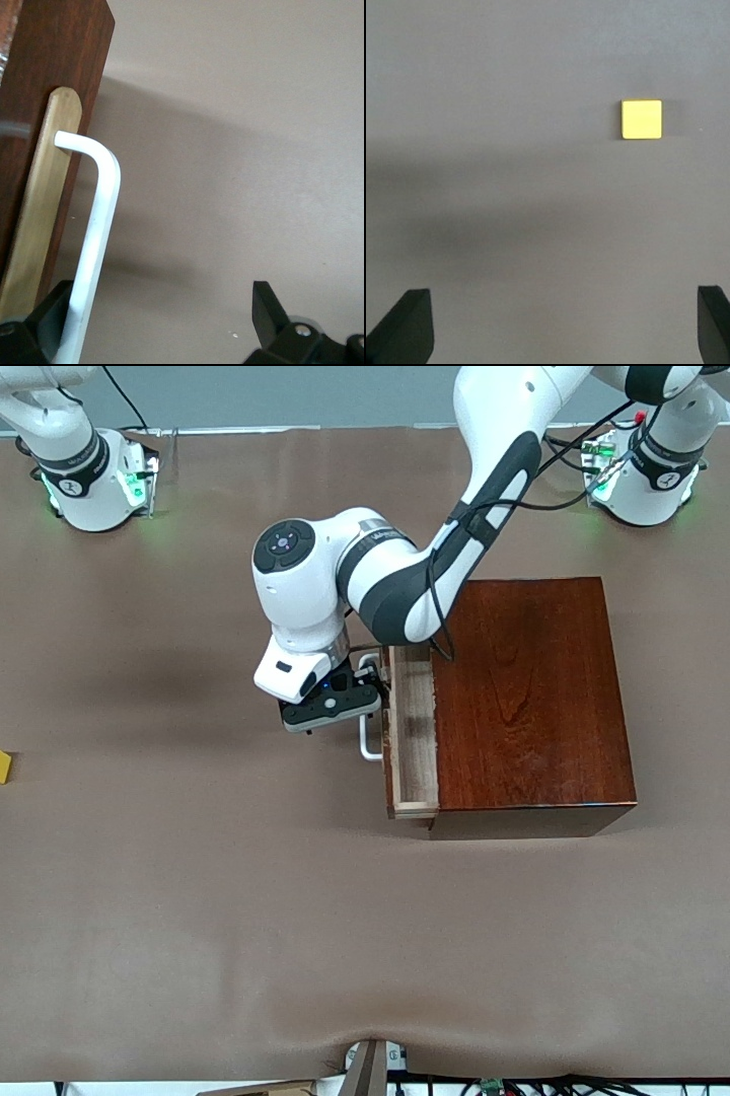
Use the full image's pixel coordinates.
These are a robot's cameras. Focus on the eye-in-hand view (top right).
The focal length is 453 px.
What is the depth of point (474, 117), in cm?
64.0
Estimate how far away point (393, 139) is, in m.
0.645
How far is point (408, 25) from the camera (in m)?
0.626
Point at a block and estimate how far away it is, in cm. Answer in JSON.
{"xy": [643, 118], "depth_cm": 60.5}
